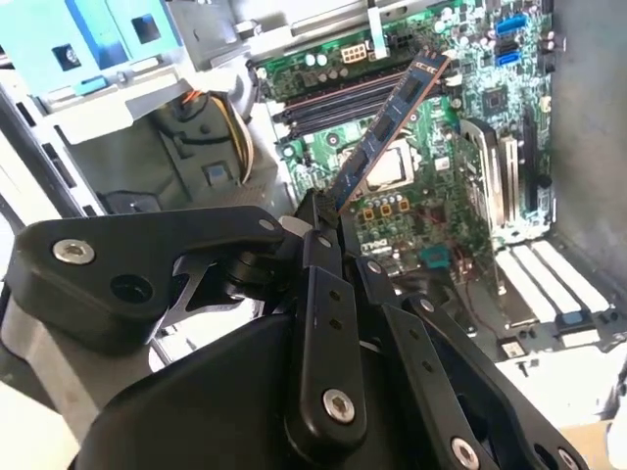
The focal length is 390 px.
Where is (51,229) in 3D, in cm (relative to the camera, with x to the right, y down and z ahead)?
(-4.8, -0.1, 7.0)

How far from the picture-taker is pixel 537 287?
1.164 feet

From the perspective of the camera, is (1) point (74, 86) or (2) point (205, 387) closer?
(2) point (205, 387)

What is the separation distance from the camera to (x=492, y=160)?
0.975 feet

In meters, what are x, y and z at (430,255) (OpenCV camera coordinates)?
(0.126, 0.022, 0.412)

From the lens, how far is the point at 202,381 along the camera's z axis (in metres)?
0.063

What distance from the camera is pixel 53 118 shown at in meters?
0.205

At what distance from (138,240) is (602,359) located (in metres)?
0.326

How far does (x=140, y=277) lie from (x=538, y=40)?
1.213 feet

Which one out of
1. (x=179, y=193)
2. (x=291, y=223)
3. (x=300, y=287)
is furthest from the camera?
(x=179, y=193)

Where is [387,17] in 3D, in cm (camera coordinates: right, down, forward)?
(6.2, -18.0, 31.8)

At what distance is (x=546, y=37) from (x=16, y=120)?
1.230 ft

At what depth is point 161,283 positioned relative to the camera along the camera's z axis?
73 mm

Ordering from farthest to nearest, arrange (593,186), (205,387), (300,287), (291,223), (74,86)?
(593,186), (74,86), (291,223), (300,287), (205,387)

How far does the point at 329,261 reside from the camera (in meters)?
0.112

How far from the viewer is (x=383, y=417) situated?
7.3cm

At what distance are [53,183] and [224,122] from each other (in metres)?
0.174

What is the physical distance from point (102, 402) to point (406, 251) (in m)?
0.384

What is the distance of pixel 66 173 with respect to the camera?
21.8 cm

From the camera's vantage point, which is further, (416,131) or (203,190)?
(203,190)

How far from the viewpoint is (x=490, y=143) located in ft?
0.958

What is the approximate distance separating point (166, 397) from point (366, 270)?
74 mm

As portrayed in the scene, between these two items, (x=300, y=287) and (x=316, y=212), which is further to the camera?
(x=316, y=212)
